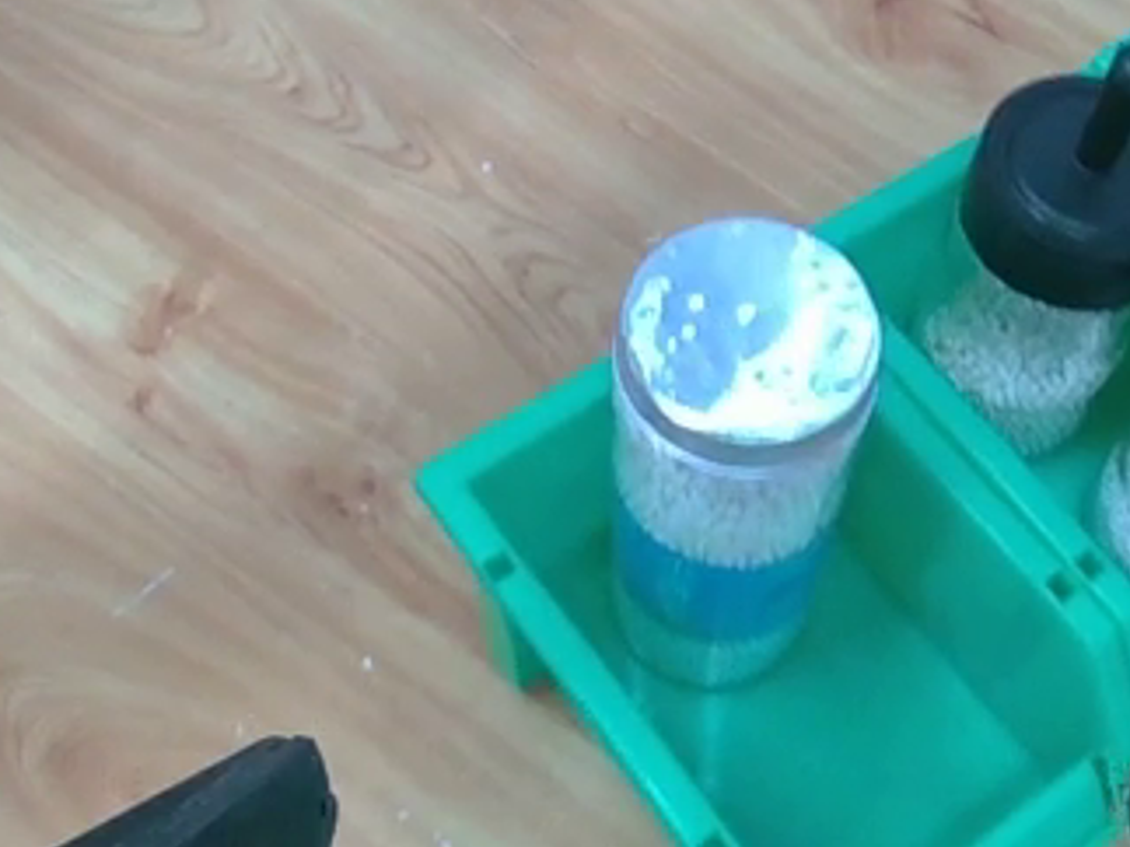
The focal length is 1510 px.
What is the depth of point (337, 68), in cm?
53.1
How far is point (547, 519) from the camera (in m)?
0.422
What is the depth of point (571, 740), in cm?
43.9
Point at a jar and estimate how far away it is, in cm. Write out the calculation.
Position in the image: (750, 323)
Endpoints: (617, 451), (855, 451)
Apparent size = 855 - 617 = 238 px
True size ≈ 5.4 cm
Distance from the camera = focal length · true size / apparent size = 1510 · 5.4 / 238 = 34.3 cm
